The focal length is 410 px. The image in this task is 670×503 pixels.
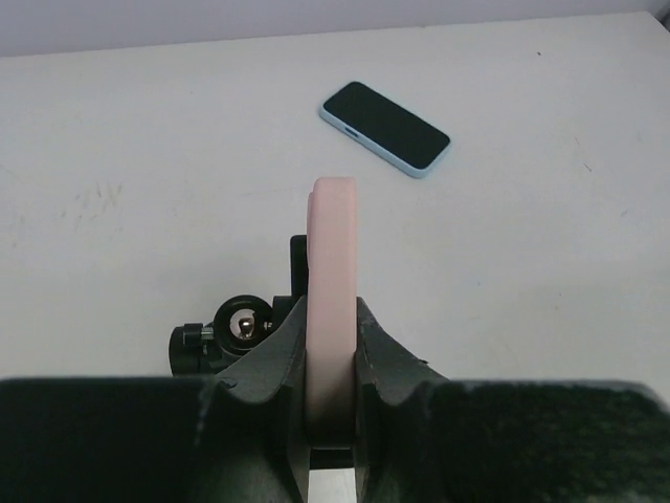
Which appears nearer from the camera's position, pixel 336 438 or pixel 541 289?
pixel 336 438

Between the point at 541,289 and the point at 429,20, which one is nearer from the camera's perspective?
the point at 541,289

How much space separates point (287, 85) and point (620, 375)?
1.532ft

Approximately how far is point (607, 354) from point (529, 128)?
0.281 metres

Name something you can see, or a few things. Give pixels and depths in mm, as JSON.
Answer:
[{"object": "pink phone", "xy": [335, 262], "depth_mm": 104}]

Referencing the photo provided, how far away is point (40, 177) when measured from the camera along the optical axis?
16.13 inches

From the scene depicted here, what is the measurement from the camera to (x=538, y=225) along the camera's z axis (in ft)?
1.421

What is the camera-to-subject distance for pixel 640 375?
0.364 metres

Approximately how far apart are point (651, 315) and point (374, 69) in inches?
16.44

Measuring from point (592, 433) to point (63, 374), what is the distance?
15.20 inches

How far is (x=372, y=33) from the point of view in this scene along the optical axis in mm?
565

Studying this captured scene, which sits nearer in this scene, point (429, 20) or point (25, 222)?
point (25, 222)

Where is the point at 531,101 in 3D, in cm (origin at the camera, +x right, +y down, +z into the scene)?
(25.1, -20.3, 52.7)

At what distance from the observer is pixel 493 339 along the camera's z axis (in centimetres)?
36.9

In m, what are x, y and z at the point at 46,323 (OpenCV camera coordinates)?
(-0.245, 0.055, 0.343)

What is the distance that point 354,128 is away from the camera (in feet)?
1.516

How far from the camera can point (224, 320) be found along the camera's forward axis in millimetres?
185

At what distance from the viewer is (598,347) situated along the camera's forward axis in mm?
374
